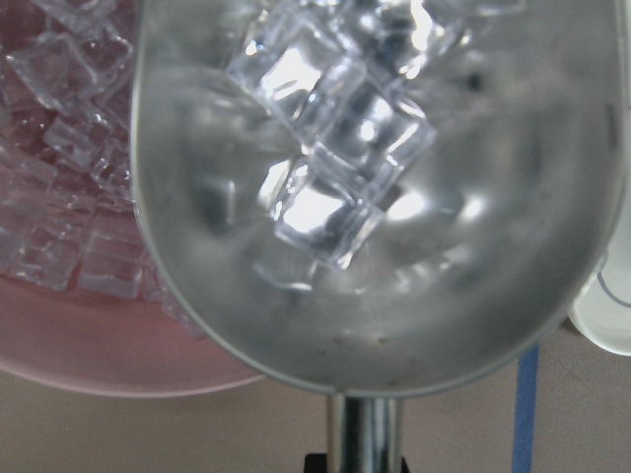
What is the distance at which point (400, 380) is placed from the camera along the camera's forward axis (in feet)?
0.311

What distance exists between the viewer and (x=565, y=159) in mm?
100

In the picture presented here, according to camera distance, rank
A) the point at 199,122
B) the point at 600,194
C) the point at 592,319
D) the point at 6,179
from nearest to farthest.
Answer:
the point at 600,194 → the point at 199,122 → the point at 6,179 → the point at 592,319

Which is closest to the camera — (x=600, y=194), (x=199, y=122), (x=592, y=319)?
(x=600, y=194)

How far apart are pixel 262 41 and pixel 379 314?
0.253ft

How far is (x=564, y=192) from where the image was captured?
9.9 centimetres

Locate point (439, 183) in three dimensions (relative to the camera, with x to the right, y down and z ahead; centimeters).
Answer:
(3.0, -1.3, 11.3)

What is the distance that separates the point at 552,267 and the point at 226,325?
71mm

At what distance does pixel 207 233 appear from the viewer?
0.351 ft

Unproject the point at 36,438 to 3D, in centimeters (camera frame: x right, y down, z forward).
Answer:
(-13.8, 10.0, 22.4)

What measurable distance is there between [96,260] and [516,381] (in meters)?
0.201

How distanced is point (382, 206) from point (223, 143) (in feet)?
0.143

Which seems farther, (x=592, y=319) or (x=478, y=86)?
(x=592, y=319)

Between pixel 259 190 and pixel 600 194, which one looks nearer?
pixel 600 194

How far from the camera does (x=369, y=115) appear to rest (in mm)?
117

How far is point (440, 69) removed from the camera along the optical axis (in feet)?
0.376

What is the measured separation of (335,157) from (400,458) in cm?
7.4

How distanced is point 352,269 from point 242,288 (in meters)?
0.027

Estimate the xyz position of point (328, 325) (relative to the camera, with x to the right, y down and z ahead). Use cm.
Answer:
(0.3, 2.0, 10.1)

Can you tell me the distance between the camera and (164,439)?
0.226m

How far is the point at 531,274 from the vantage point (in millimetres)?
99

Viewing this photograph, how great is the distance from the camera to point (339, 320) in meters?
0.102

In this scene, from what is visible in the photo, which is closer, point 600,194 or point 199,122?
point 600,194
